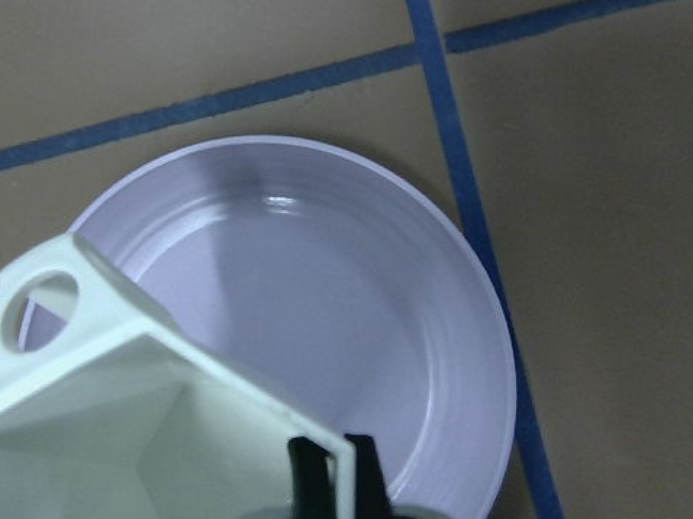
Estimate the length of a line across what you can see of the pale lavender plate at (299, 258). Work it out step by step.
Real span ~ 17.4 cm
Opposite edges: (167, 155), (512, 430)
Span in the image = sqrt((512 - 167)**2 + (430 - 155)**2) = 441 px
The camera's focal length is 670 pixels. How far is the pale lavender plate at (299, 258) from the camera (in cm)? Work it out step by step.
Depth = focal length * real span / span in the image = 670 * 17.4 / 441 = 26.4 cm
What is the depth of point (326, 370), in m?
0.28
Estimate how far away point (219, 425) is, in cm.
18.6
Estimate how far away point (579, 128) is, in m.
0.28
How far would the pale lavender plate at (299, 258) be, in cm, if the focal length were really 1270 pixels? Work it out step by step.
Depth = focal length * real span / span in the image = 1270 * 17.4 / 441 = 50.1 cm
